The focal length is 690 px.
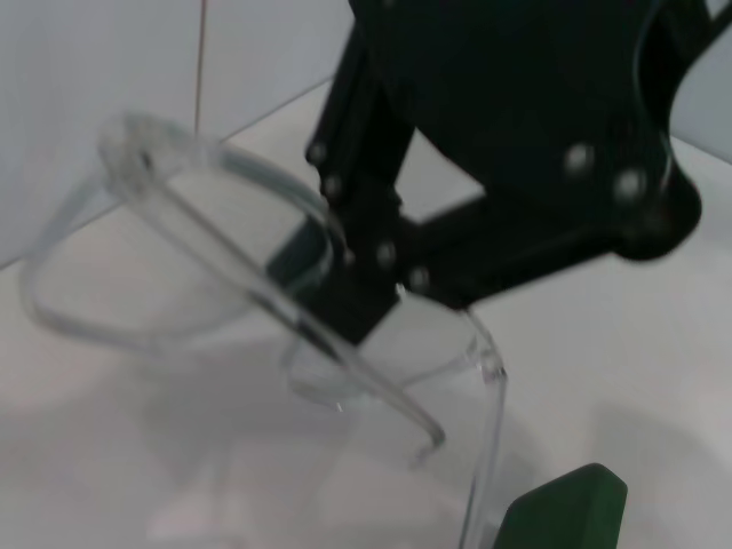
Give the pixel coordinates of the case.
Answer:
[565, 515]

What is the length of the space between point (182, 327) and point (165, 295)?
2.6 cm

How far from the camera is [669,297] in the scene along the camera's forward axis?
51.8 cm

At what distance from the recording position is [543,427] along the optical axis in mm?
407

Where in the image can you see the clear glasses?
(206, 246)

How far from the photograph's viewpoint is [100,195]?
432mm

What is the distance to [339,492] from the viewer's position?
349 mm

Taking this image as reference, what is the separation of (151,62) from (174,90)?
0.113ft

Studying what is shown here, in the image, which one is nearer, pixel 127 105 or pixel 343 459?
pixel 343 459

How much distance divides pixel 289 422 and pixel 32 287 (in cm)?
16.4

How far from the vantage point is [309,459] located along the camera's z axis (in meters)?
0.358

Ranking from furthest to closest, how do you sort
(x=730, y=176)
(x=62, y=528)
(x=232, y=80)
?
(x=730, y=176) → (x=232, y=80) → (x=62, y=528)

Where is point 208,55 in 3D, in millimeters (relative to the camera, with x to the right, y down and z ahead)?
(-96, -143, 451)

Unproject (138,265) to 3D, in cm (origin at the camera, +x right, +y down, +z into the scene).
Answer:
(-13.2, -0.7, 42.1)

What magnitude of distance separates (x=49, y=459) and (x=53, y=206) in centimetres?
14.9

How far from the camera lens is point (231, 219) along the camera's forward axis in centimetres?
46.9

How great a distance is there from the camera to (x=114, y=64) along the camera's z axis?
15.08 inches

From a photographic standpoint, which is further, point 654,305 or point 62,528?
point 654,305

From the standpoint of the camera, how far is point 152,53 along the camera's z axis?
15.90 inches
